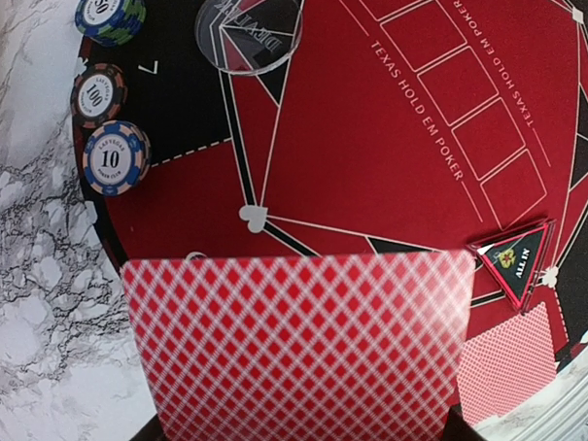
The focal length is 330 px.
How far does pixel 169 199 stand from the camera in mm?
180

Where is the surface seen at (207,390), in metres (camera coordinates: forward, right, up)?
(0.057, -0.017, -0.033)

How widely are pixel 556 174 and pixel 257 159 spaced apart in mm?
198

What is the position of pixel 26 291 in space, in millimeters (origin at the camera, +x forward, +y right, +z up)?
(193, -209, -54)

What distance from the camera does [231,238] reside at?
0.182 meters

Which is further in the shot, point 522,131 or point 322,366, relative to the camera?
point 522,131

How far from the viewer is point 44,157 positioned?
17.9 cm

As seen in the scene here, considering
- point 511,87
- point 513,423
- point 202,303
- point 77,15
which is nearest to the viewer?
point 202,303

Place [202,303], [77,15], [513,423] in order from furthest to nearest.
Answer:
1. [513,423]
2. [77,15]
3. [202,303]

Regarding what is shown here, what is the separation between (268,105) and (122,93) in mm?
86

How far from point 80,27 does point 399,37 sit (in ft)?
0.617

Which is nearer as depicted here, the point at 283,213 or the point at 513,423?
the point at 283,213

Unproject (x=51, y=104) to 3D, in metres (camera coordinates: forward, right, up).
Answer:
(0.174, -0.166, 0.080)

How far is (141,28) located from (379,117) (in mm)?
155

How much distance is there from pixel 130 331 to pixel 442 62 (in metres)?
0.262

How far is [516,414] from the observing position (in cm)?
20.1

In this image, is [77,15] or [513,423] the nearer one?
[77,15]

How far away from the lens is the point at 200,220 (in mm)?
181

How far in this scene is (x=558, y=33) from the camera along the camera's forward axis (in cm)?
15.8

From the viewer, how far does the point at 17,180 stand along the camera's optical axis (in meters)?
0.182

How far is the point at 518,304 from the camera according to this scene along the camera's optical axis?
18.0 cm

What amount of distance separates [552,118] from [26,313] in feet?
1.364

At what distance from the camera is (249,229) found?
0.596ft
